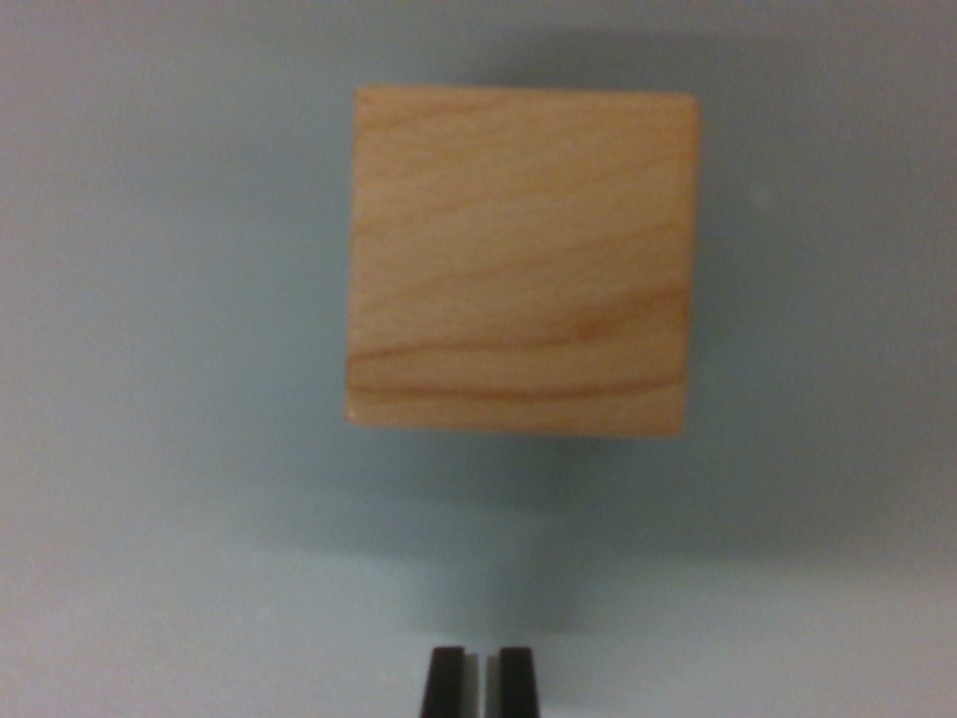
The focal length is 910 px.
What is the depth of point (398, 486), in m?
0.161
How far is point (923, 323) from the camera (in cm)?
15.9
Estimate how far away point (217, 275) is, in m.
0.159
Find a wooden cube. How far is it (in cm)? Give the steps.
Location: (524, 250)
Endpoints: (517, 430), (528, 89)
Size in pixels = sqrt((528 - 517)**2 + (430 - 89)**2) = 341 px
Real size ~ 4.3 cm
Depth = focal length * real size / size in pixels = 910 * 4.3 / 341 = 11.5 cm
